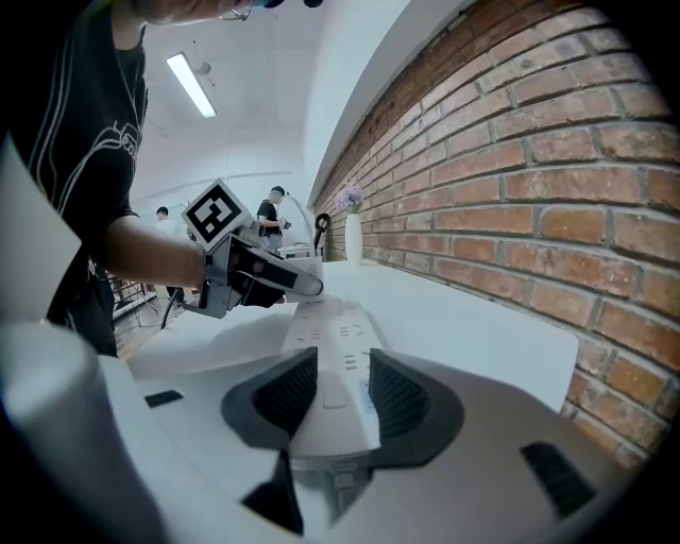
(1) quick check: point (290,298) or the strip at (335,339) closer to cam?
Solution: The strip at (335,339).
